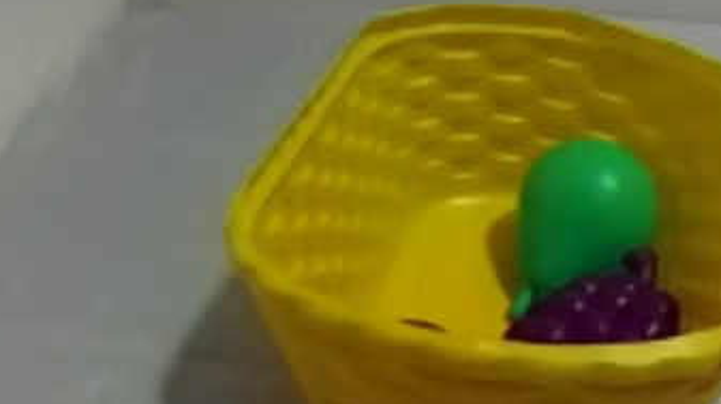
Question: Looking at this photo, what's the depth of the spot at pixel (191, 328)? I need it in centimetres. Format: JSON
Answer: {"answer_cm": 39.4}

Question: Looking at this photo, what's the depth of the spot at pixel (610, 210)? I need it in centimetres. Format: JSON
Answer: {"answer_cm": 35.4}

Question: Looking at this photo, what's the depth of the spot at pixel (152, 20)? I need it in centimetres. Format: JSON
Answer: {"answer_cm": 69.1}

